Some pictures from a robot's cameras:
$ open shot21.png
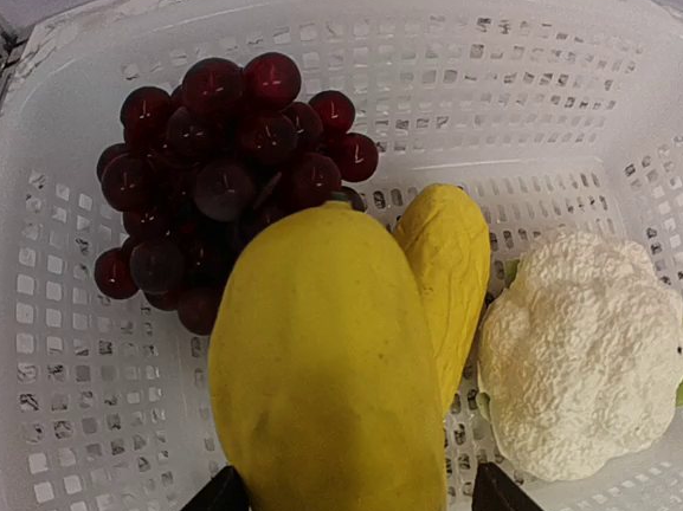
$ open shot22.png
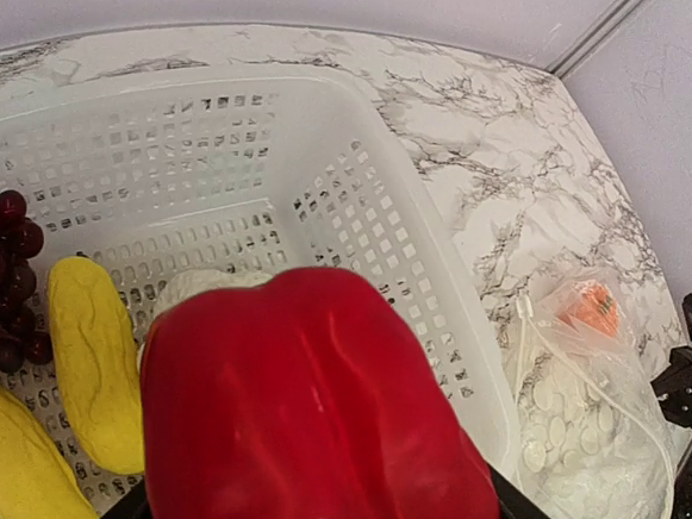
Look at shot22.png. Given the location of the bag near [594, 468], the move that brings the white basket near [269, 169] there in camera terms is 32.7 centimetres to the right, 28.0 centimetres down and 4.8 centimetres forward.
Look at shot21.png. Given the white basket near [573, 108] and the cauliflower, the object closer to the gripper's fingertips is the cauliflower.
